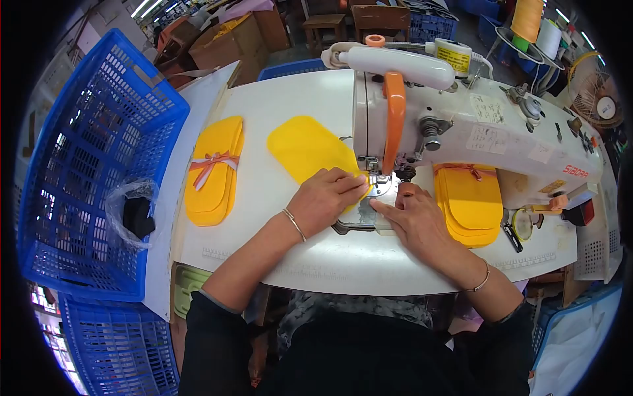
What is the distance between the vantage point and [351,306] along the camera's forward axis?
1.504 feet

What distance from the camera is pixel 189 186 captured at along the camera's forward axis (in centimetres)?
38.2

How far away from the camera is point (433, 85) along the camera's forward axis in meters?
0.11

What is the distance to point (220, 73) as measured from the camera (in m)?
0.58

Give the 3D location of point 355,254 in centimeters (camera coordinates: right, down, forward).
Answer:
(5.0, 8.9, 31.6)

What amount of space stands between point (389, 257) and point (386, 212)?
73 millimetres

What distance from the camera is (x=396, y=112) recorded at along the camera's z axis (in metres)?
0.12

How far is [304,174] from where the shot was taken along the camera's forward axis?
36.9 cm

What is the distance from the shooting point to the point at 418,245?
25.9cm

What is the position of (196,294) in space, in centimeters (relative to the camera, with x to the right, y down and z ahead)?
(-21.8, 16.2, 26.8)

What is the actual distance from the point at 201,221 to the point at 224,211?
69 millimetres

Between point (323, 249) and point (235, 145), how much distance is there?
0.970 feet

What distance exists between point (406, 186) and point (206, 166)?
39.8 centimetres

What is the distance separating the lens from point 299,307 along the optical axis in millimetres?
478

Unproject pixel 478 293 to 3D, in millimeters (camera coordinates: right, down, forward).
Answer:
(232, 142, 214)

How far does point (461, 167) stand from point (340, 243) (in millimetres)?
247

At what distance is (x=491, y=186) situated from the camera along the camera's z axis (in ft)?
0.87
